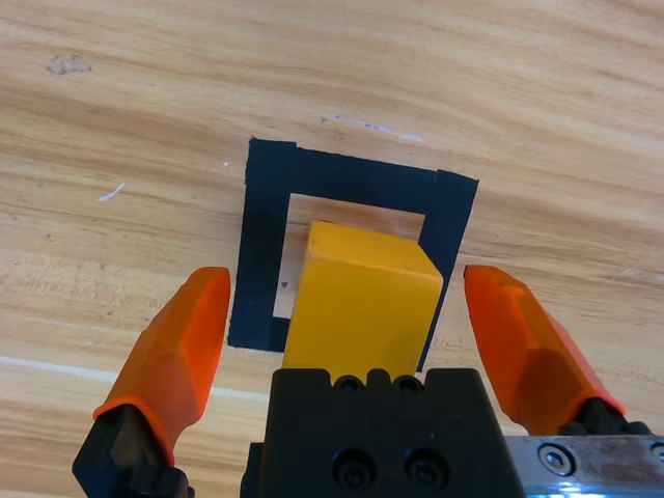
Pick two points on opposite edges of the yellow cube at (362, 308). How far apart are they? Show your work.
Real span ≈ 3.8 cm
Endpoints: (297, 294), (431, 323)
Span in pixels = √((431 − 297)² + (323 − 294)²) = 137 px
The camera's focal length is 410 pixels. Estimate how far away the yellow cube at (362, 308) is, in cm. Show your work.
Distance from the camera = focal length × real span ÷ span in pixels = 410 × 3.8 ÷ 137 = 11.4 cm
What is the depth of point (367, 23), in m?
0.161
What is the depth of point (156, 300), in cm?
19.8
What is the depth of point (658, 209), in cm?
18.7
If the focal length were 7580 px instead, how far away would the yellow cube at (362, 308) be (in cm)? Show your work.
Distance from the camera = focal length × real span ÷ span in pixels = 7580 × 3.8 ÷ 137 = 210.2 cm
